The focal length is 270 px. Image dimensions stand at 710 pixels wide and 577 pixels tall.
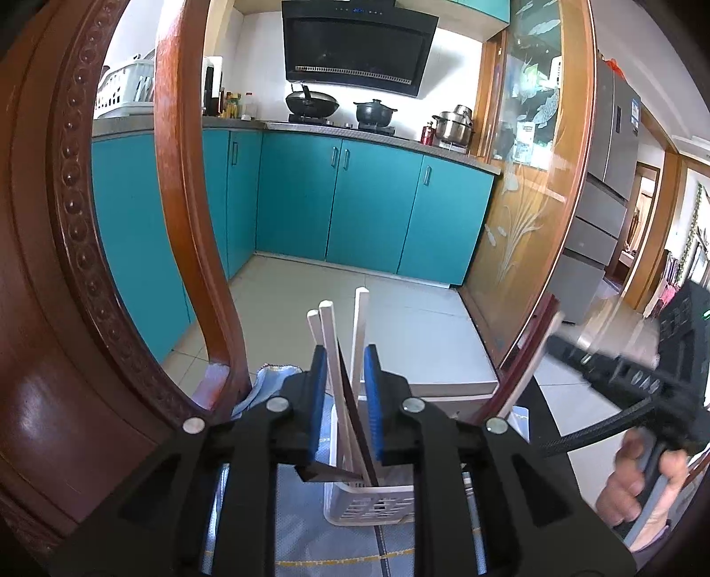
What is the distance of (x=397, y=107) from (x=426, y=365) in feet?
5.30

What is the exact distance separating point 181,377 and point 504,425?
0.97 metres

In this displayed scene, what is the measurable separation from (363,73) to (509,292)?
156.9 centimetres

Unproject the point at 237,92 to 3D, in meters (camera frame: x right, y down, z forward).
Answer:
(-0.779, -1.417, 1.516)

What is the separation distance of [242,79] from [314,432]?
2220 mm

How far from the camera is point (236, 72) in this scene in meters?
1.44

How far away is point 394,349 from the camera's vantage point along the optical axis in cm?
110.9

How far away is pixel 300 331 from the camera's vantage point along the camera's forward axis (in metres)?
1.11

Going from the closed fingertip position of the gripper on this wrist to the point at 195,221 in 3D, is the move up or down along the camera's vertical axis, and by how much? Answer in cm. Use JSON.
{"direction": "up", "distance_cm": 8.8}

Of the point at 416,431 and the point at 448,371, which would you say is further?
the point at 448,371

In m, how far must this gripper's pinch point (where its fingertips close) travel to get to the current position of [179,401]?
0.14

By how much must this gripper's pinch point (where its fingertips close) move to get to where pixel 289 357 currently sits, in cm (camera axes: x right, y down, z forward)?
(-20.1, 23.1, 85.1)

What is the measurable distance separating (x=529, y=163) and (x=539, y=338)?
4.088 ft

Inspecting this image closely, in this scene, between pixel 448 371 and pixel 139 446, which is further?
pixel 448 371

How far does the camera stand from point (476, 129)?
1.50 meters

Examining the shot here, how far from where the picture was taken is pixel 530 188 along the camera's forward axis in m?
0.96

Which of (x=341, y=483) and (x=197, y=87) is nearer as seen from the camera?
(x=341, y=483)

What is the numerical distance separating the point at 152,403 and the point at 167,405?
0.01 m

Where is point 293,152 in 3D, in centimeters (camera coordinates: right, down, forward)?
(-26.2, -70.4, 129.2)

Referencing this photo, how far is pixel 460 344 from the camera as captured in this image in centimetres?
119.0

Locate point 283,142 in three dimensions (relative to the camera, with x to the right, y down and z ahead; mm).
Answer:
(-316, -755, 1269)

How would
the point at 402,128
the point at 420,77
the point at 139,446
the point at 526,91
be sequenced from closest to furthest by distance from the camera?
the point at 139,446
the point at 526,91
the point at 420,77
the point at 402,128

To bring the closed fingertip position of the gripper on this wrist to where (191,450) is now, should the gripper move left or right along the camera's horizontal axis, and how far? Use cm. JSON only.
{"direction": "left", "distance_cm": 4.1}

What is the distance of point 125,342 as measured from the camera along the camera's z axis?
12.0 cm

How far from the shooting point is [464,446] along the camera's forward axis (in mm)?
62

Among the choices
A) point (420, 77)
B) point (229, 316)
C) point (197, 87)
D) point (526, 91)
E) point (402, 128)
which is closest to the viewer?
point (197, 87)

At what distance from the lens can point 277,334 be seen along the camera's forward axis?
3.524ft
